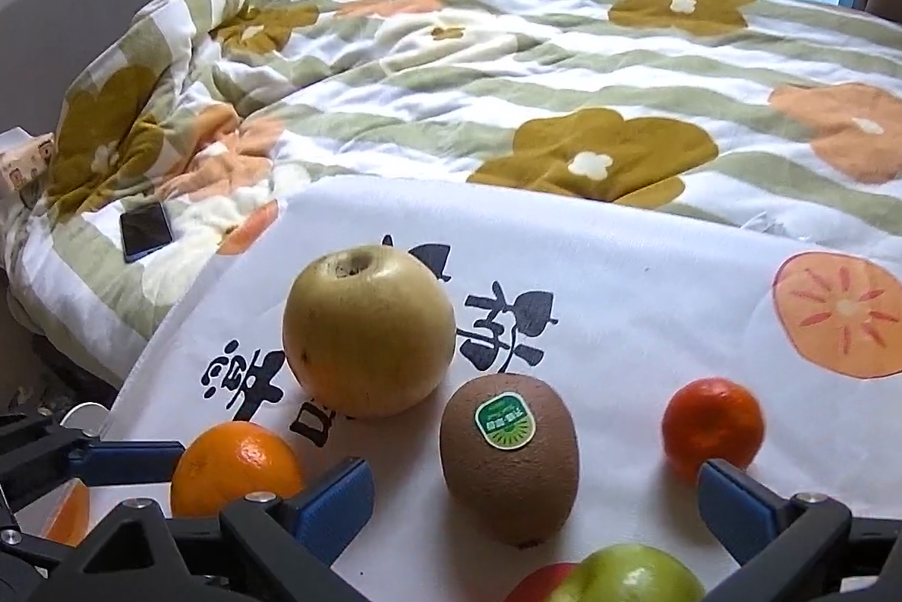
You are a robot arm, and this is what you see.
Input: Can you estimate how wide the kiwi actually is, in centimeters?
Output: ~4.8 centimetres.
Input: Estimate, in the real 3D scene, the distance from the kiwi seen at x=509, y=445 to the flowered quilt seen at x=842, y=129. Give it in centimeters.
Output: ~70.8 centimetres.
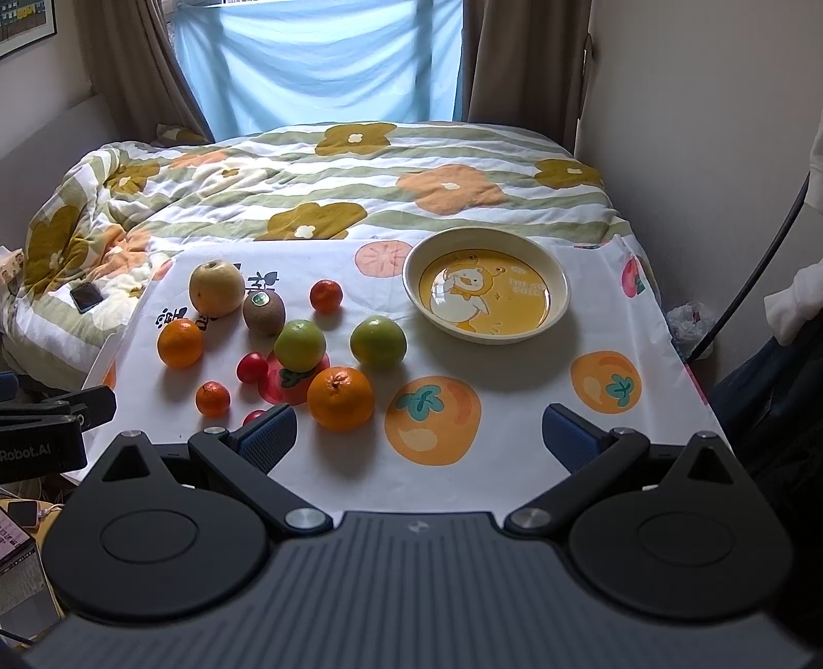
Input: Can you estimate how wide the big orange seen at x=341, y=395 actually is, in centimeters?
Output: ~6.0 centimetres.
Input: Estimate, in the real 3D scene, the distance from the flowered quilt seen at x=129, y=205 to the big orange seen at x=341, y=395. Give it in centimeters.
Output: ~114.2 centimetres.
